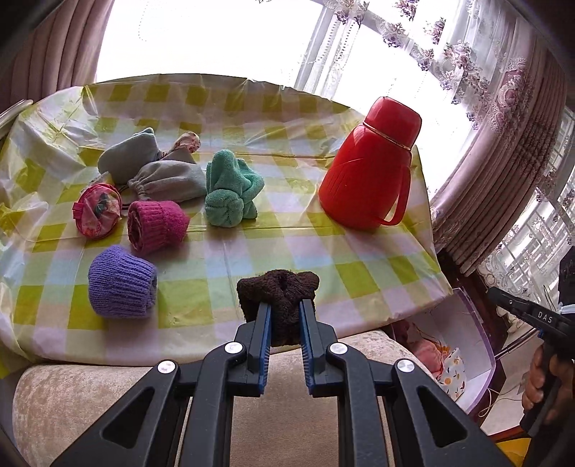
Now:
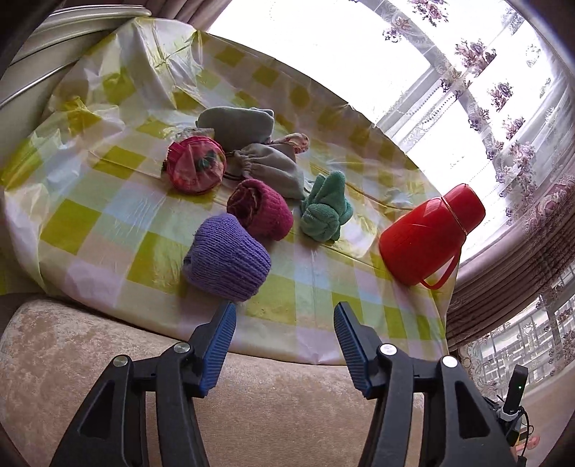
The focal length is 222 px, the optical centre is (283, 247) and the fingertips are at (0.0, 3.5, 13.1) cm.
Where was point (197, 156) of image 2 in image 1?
[94, 205]
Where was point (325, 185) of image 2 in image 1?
[212, 170]
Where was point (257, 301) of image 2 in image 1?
[168, 311]
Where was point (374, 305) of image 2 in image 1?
[320, 269]
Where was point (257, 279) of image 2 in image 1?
[138, 294]
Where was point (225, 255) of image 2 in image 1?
[107, 283]
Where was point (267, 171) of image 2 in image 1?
[159, 185]
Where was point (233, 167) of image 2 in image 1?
[133, 196]
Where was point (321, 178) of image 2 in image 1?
[209, 165]
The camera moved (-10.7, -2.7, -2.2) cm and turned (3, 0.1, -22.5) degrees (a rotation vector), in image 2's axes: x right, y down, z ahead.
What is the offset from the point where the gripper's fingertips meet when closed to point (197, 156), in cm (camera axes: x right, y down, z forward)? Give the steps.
Match in image 1: (94, 205)
Lens distortion: too large to triangulate
Depth by eye ≈ 23.1 cm
Right of the camera ≈ -10.0 cm
Down from the camera ≈ -10.7 cm
Offset = (right, down, depth) − fingertips = (-10.0, -10.7, 23.1) − (0.0, 3.5, 13.1) = (-10.0, -14.2, 10.0) cm
If I closed now, would that point be between the fingertips? no
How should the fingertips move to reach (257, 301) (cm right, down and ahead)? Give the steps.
Match in image 1: (168, 311)
Lens distortion: too large to triangulate
Depth by eye ≈ 21.3 cm
Right of the camera = (x − centre x) × depth ÷ focal length = (257 − 283) × 21.3 ÷ 222 = -2.5 cm
Down from the camera = (y − centre y) × depth ÷ focal length = (301 − 247) × 21.3 ÷ 222 = 5.2 cm
Offset = (right, down, depth) − fingertips = (-2.5, 5.2, 21.3) − (0.0, 3.5, 13.1) = (-2.5, 1.7, 8.2) cm
If I closed now, would that point be between the fingertips? no
